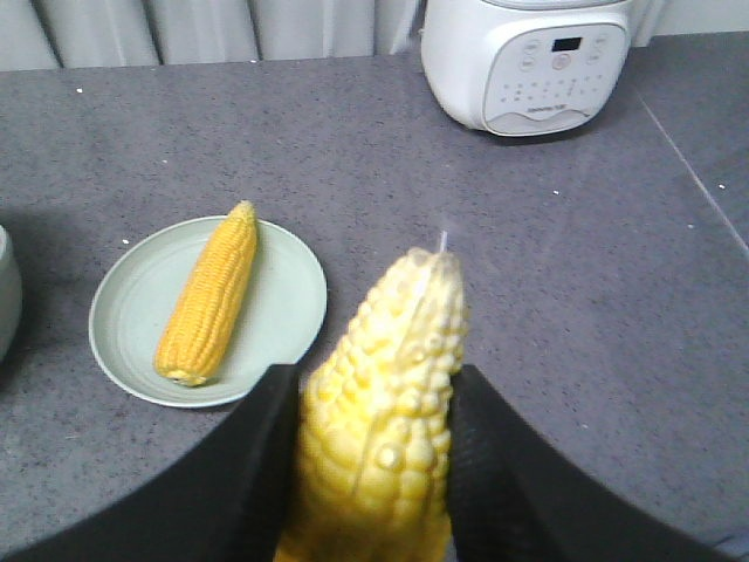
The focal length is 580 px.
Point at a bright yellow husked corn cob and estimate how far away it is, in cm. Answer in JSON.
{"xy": [196, 336], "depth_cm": 44.2}
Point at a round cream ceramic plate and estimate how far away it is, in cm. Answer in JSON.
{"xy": [282, 313], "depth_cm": 52.1}
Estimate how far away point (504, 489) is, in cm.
8.0
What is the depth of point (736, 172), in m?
0.677
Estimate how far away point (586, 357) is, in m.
0.513
